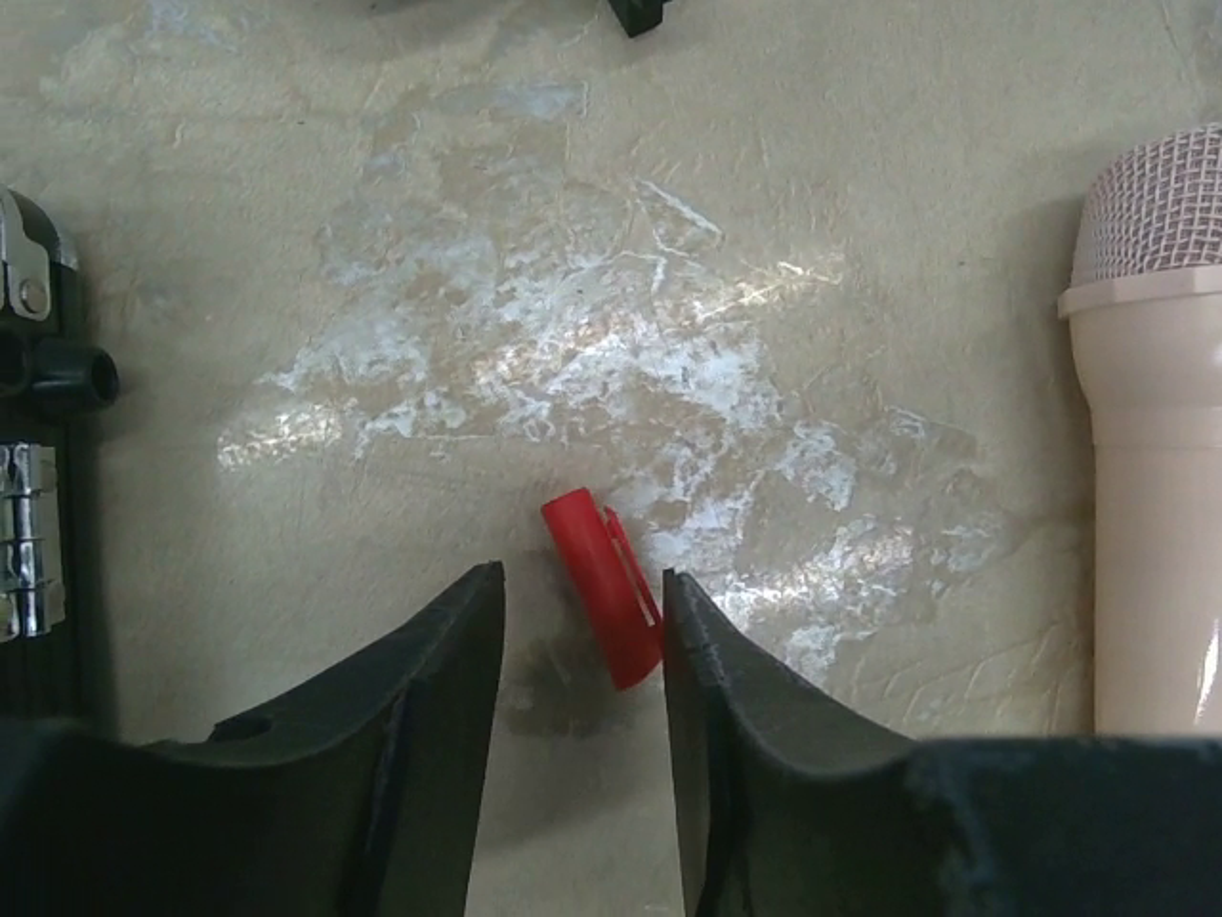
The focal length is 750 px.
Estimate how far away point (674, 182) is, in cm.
16.7
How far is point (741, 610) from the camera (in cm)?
16.9
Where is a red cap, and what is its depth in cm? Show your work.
Location: (592, 543)
Edges: (570, 493), (648, 675)
Apparent size = sqrt((648 - 570)^2 + (675 - 493)^2) = 198 px
Actual size ≈ 4.3 cm
Depth = focal length * actual size / apparent size = 750 * 4.3 / 198 = 16.3 cm
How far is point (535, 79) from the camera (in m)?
0.163
